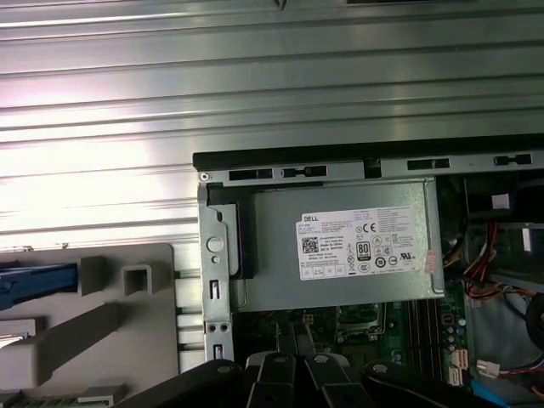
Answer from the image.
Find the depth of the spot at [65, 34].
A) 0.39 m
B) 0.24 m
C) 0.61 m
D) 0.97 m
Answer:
A)
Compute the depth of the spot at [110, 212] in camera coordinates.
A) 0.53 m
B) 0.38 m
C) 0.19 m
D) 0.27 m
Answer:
B)
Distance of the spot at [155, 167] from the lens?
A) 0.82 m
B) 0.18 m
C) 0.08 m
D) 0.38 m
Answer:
D)
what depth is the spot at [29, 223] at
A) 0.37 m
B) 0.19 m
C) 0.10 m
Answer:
A)
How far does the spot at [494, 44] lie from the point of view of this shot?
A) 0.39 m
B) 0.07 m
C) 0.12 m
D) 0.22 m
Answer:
A)
